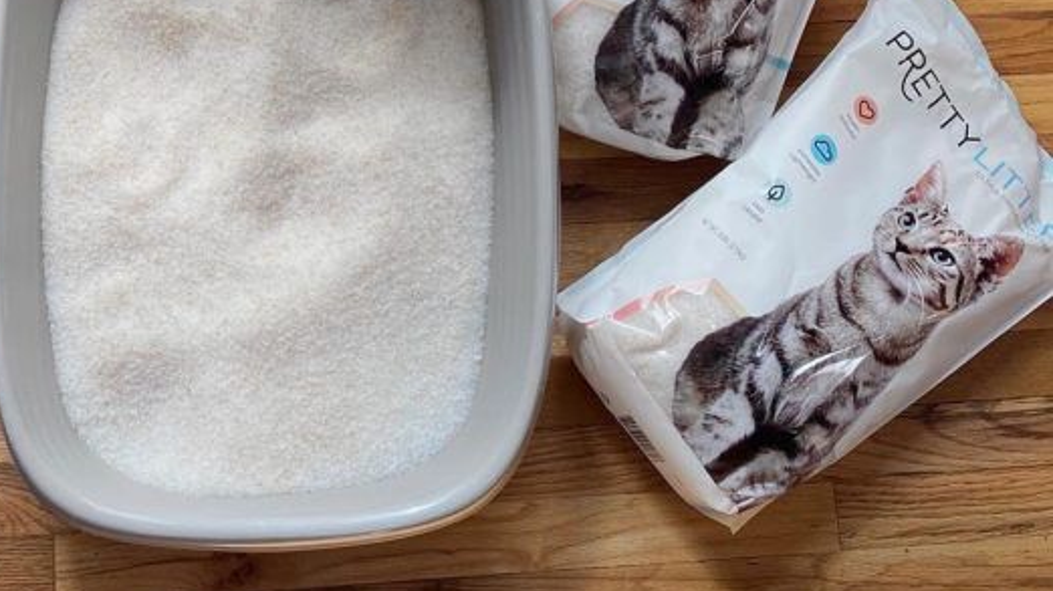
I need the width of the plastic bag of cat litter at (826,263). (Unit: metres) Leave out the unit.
0.19
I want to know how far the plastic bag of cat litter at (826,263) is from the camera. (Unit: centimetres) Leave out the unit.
135
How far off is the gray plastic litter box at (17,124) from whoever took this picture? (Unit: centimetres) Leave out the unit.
135
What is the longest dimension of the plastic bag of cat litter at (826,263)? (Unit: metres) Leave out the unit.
0.33
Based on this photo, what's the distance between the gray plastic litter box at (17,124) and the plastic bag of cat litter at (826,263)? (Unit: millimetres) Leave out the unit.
518
